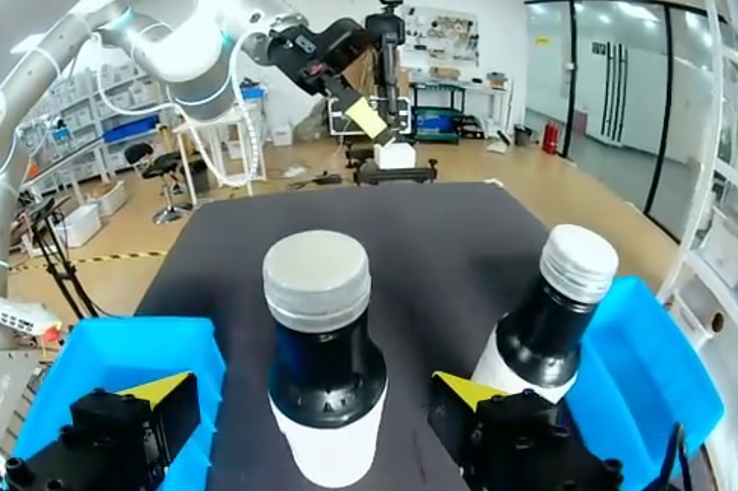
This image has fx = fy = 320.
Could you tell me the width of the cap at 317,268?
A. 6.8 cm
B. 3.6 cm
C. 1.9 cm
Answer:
B
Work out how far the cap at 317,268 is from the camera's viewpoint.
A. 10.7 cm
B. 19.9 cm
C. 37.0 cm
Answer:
A
